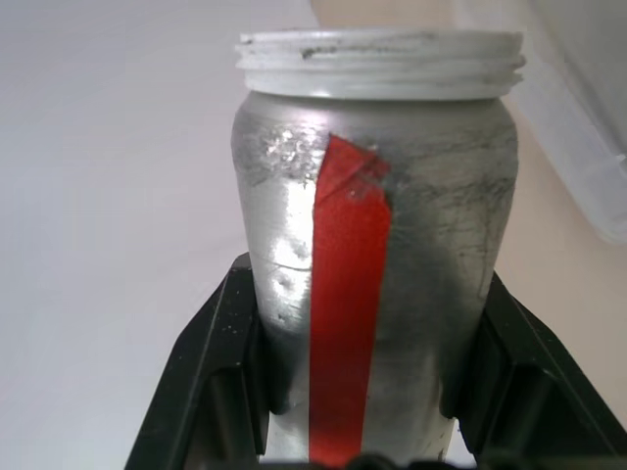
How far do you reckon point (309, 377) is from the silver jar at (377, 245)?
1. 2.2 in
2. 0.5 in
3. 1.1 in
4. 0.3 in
3. 1.1 in
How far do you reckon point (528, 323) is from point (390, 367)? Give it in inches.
1.0 in.
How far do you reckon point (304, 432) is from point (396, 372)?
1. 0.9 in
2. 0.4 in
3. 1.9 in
1. 0.9 in
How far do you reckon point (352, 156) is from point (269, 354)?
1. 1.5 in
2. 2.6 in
1. 1.5 in
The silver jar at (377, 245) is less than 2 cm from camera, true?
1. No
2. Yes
1. No
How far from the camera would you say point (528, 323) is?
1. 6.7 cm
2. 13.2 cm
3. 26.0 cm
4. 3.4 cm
1. 6.7 cm
